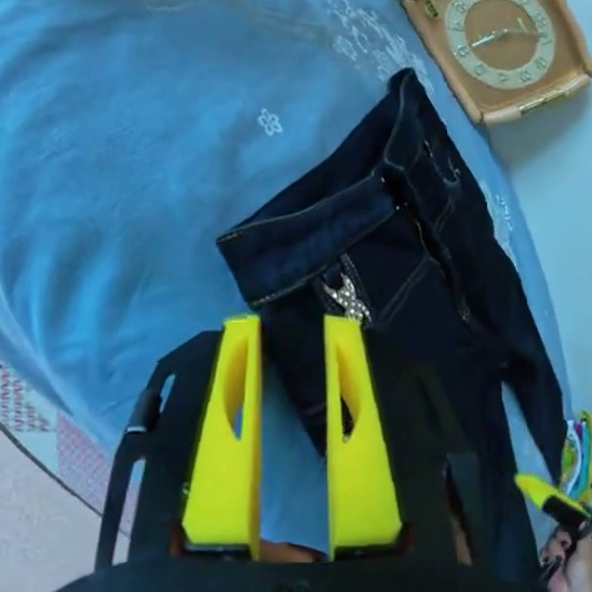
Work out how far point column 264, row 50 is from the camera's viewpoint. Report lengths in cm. Approx. 30 centimeters.
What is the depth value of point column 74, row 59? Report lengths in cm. Approx. 17 centimeters.
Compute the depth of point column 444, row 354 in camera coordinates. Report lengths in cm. Approx. 38 centimeters.
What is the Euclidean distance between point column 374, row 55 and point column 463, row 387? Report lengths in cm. Approx. 52 centimeters.
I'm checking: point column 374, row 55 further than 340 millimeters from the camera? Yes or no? Yes.
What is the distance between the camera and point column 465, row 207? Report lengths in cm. Approx. 54 centimeters.
